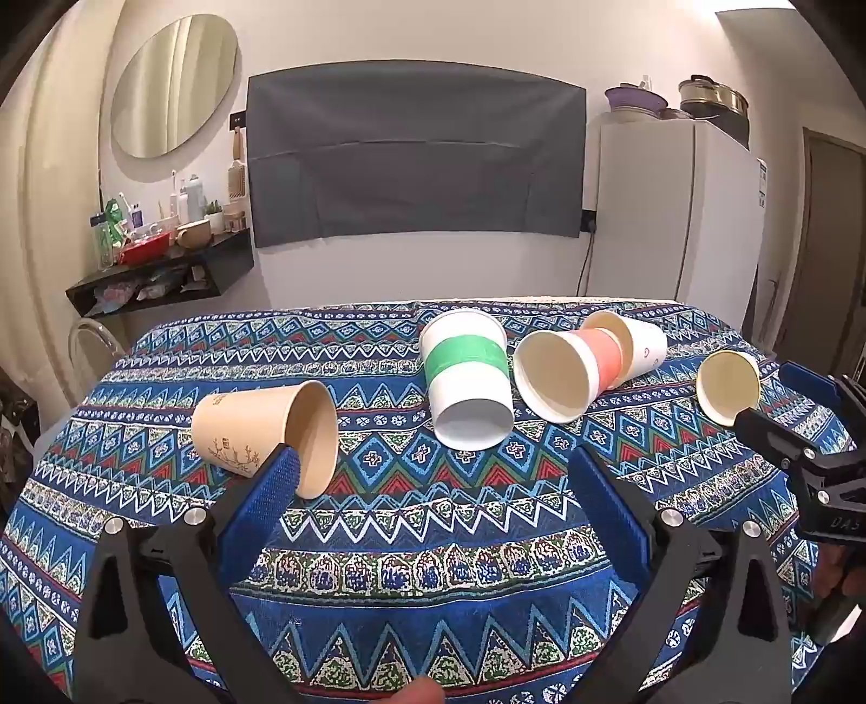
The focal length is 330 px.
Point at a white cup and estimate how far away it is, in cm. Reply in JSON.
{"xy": [464, 355], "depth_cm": 22.5}
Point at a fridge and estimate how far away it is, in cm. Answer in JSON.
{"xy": [681, 206], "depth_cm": 68.2}
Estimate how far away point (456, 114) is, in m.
0.858
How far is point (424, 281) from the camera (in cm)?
112.6
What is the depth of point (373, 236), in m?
1.017
